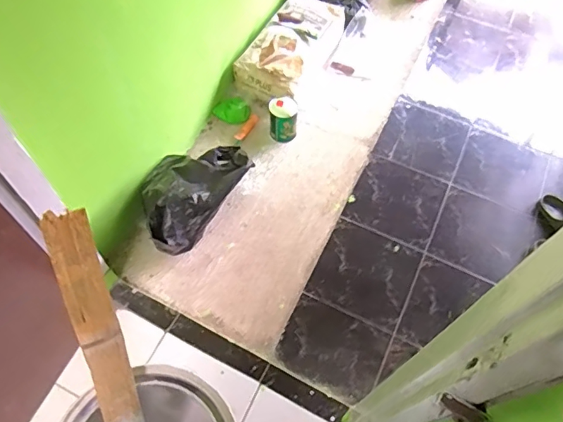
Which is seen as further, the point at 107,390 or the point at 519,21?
the point at 519,21

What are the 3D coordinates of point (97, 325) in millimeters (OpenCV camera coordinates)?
(-100, 62, 264)

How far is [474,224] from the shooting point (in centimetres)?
168.5

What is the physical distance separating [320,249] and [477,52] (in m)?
1.275

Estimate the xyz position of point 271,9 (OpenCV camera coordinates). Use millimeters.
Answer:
(-45, -866, 2089)

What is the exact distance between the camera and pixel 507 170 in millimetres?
1805

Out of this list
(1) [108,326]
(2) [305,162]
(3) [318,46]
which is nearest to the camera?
(1) [108,326]

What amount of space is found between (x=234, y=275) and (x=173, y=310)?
0.704ft

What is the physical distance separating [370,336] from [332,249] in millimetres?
308

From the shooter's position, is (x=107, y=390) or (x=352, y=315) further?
(x=352, y=315)

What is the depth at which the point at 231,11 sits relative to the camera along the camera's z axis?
1.858m

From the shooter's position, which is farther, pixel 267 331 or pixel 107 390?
pixel 267 331

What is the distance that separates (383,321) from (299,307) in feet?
0.853

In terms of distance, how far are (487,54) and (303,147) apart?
3.433 ft

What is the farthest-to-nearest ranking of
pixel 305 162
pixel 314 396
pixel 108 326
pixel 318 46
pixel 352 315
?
pixel 318 46 → pixel 305 162 → pixel 352 315 → pixel 314 396 → pixel 108 326

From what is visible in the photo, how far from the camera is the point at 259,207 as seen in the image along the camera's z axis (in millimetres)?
1697

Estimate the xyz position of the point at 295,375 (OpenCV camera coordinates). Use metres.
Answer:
(0.040, 0.469, 1.383)

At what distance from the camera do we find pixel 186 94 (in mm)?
1741

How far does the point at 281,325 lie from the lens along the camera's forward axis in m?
1.476

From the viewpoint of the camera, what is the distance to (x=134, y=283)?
1.534 m

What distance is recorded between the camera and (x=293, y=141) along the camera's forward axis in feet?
5.991

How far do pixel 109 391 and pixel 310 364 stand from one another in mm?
1221

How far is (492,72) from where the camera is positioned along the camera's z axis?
2187 mm
